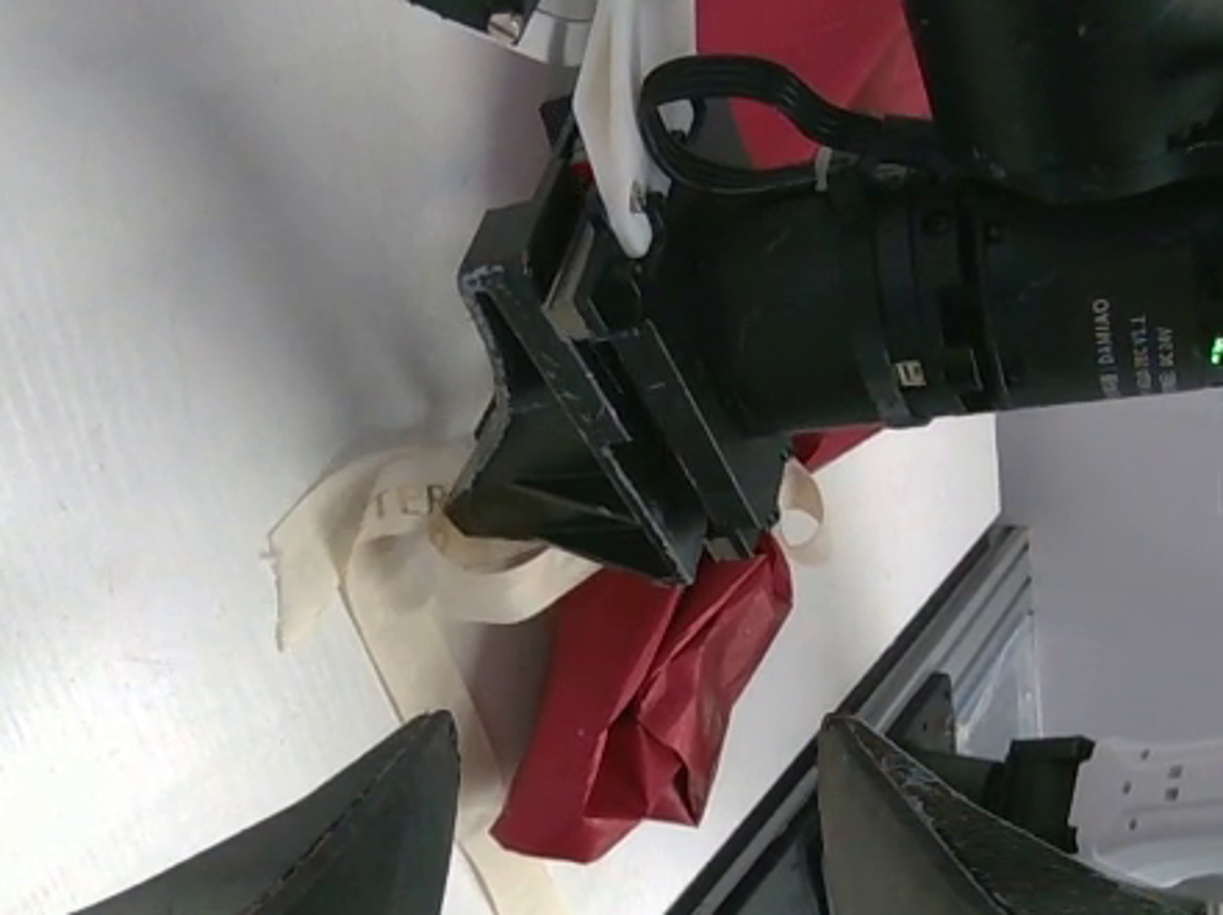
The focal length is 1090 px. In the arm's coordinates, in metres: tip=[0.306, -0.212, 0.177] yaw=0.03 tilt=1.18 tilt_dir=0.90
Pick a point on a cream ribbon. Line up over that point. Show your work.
Cream ribbon: at (373, 539)
Going straight down, the gripper lands at: (13, 657)
Offset right in the image ≈ 0.101 m
Offset up in the image ≈ 0.024 m
Image right, in the arm's axes = (cos(yaw), sin(yaw)) = (cos(0.03), sin(0.03)) = (1.000, 0.030)
Image up, in the arm's axes = (-sin(yaw), cos(yaw)) = (-0.030, 1.000)
Move = offset right · image right + offset up · image up = 0.101 · (1.000, 0.030) + 0.024 · (-0.030, 1.000) = (0.100, 0.027) m
Goal = tip + move = (0.306, -0.212) + (0.100, 0.027) = (0.406, -0.185) m
Length of the move = √(0.100² + 0.027²) = 0.104 m
Lined up already (within 0.02 m)? 0.104 ≥ 0.02, so no
